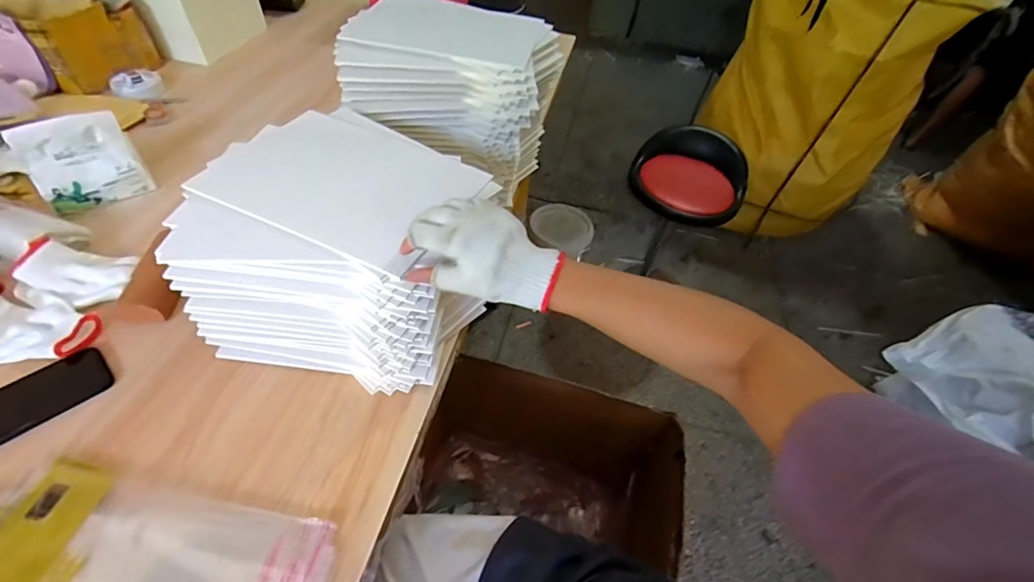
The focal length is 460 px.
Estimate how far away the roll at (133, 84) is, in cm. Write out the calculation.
Edges: (108, 85), (164, 85)
Physical span ≈ 12.0 cm
Span in pixels = 164 − 108 = 56 px
Distance from the camera = focal length × physical span ÷ span in pixels = 460 × 12.0 ÷ 56 = 98.6 cm
